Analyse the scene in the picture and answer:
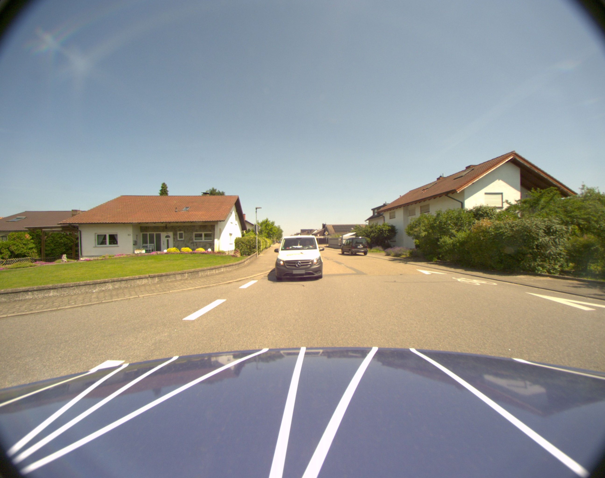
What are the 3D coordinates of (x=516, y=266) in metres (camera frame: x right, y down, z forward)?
(8.68, 1.03, 8.68)

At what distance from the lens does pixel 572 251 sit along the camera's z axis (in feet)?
28.4

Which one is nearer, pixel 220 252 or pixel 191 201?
pixel 220 252

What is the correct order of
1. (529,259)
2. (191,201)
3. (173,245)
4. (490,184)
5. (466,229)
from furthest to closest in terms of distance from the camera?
(191,201)
(173,245)
(490,184)
(466,229)
(529,259)

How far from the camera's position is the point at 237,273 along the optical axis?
11111 mm

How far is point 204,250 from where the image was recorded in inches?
821

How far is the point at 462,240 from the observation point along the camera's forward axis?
11297 millimetres

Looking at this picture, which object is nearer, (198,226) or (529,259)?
(529,259)

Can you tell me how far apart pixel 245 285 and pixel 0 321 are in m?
5.91

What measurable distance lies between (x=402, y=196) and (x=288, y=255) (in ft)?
91.7

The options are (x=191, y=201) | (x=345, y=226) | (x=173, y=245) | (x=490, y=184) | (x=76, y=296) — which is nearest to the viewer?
(x=76, y=296)

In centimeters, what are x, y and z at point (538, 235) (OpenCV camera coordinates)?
(889, -22, 804)

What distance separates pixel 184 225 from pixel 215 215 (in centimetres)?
356

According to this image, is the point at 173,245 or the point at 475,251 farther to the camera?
the point at 173,245

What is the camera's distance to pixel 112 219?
20659mm

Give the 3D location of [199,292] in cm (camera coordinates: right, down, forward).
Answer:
(-364, 177, 741)

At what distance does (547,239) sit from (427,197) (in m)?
12.1

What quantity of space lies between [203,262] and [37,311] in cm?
1068

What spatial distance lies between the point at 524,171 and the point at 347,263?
58.7 feet

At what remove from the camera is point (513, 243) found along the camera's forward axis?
8717 millimetres

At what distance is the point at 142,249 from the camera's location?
2107 cm

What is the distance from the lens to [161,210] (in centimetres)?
2326

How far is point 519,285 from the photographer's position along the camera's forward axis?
752 cm
